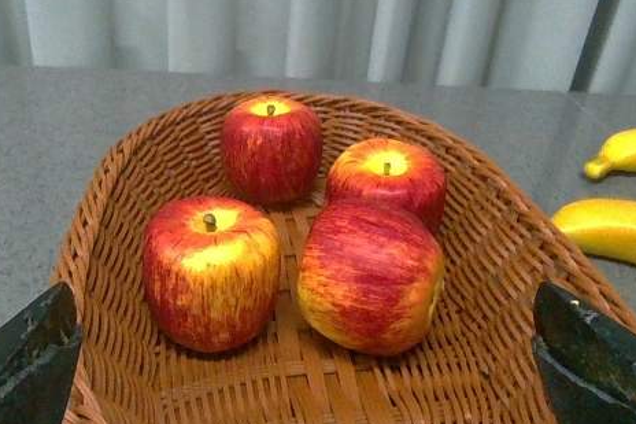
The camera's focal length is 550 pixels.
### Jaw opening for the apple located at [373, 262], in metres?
Approx. 0.064 m

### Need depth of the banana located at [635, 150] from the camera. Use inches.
Approx. 17.9 in

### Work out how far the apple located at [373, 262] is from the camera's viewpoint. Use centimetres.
Approx. 23.7 cm

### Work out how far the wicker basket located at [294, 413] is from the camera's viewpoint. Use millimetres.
Approx. 240 mm

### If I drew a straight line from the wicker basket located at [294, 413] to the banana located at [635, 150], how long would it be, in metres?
Approx. 0.394 m

